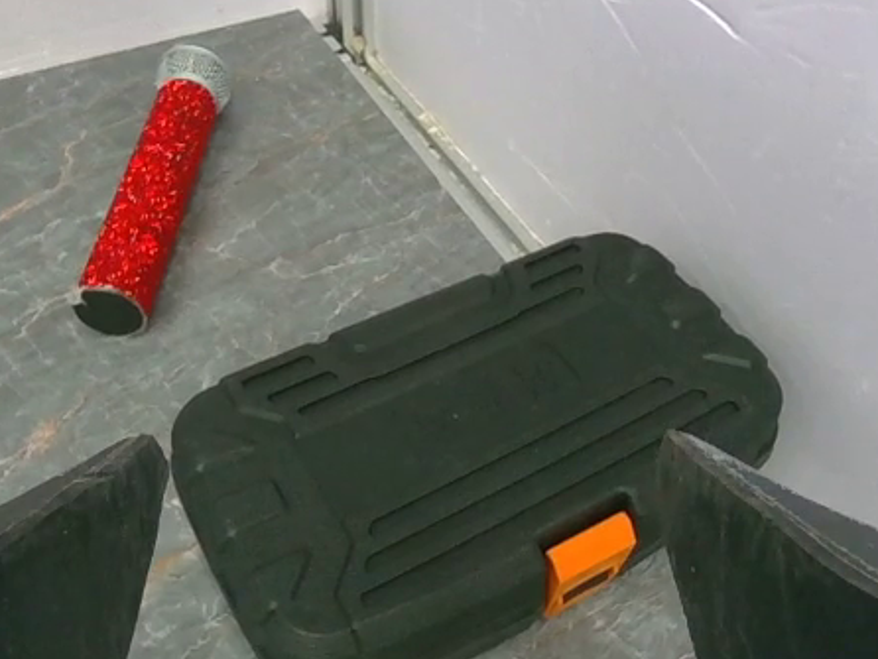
1. Is the left half of the image free of the orange latch?
Yes.
2. If the orange latch were nudged away from the picture's centre line, which way would it travel, left or right?
Right.
